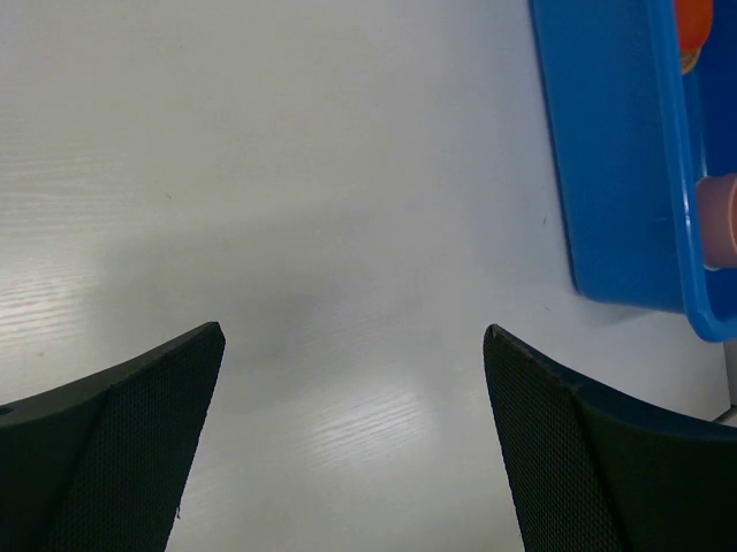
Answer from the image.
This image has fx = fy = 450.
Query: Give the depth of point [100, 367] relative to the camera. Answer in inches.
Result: 11.5 in
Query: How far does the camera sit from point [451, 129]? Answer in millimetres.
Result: 435 mm
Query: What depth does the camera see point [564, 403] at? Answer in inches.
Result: 3.3 in
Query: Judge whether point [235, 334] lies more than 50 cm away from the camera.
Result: no
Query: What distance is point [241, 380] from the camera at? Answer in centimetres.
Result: 33.6 cm
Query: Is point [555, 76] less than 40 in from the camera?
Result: yes
